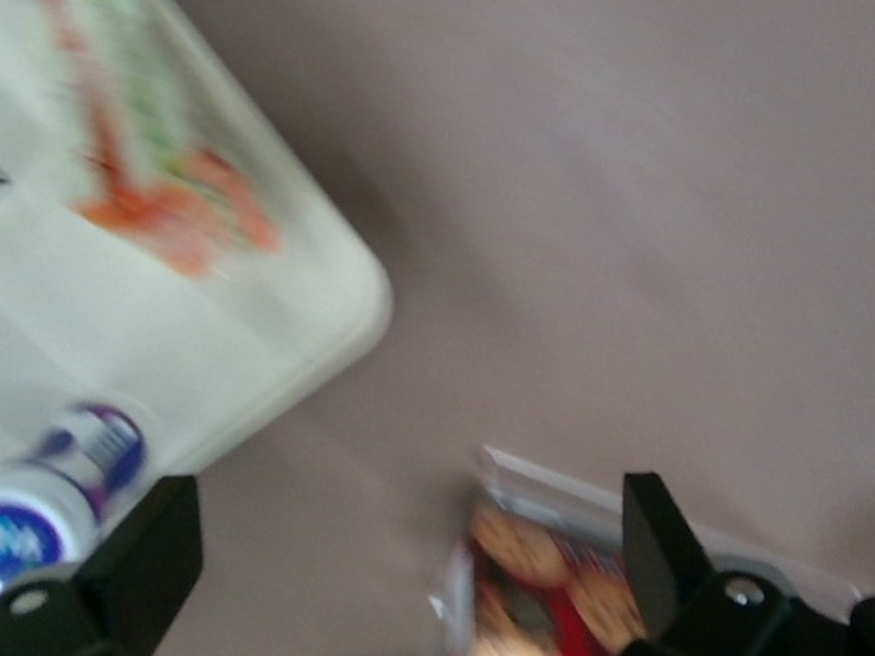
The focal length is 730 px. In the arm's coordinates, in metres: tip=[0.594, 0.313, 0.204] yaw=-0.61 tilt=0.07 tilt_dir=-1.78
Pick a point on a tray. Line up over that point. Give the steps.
Tray: pixel (230, 326)
Where the gripper would land: (433, 260)
Error right in the image ≈ -0.100 m
Error up in the image ≈ -0.030 m
Image right, in the arm's axes = (cos(yaw), sin(yaw)) = (cos(-0.61), sin(-0.61)) = (0.820, -0.573)
Image up, in the arm's axes = (-sin(yaw), cos(yaw)) = (0.573, 0.820)
Move = error right × image right + error up × image up = -0.100 × (0.820, -0.573) + (-0.030) × (0.573, 0.820) = (-0.099, 0.033) m
Target = tip + move = (0.594, 0.313) + (-0.099, 0.033) = (0.495, 0.346) m
Length of the move = √((-0.099)² + 0.033²) = 0.104 m
Already lined up (within 0.02 m)? 0.104 ≥ 0.02, so no
